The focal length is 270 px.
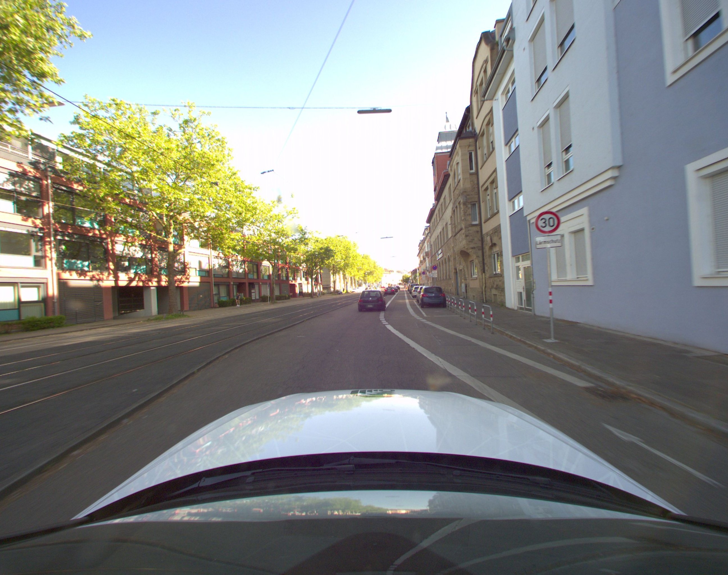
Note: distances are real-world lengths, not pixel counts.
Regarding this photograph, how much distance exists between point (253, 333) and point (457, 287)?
25448mm

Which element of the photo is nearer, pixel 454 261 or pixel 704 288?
pixel 704 288

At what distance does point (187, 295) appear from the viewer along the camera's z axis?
29193 mm

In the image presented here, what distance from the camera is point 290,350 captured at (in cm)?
672

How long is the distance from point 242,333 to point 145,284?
873 inches

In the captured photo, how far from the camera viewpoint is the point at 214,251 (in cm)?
3379

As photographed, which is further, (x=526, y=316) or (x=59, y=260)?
(x=59, y=260)

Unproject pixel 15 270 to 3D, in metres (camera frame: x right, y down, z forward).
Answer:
(-21.18, -0.92, 16.30)

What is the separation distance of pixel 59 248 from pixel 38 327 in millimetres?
6060

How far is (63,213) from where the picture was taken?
842 inches

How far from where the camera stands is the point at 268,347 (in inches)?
279

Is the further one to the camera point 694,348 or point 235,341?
point 235,341

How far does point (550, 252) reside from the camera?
10.00m

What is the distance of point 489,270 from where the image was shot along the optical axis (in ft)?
58.5

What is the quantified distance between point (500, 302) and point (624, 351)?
10.8 m

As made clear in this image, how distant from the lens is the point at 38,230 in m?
17.5

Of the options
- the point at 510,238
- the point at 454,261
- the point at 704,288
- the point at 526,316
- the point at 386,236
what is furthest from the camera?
the point at 386,236

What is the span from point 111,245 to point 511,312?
29.1m

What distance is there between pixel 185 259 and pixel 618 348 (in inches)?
1356

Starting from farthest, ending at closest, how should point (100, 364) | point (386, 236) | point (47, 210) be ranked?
point (386, 236) → point (47, 210) → point (100, 364)

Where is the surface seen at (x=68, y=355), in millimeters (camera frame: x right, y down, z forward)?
(-8107, 1843, 7360)

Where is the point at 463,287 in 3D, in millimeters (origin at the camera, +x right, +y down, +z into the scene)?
(8444, 140, 24297)

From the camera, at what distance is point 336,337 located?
27.0ft
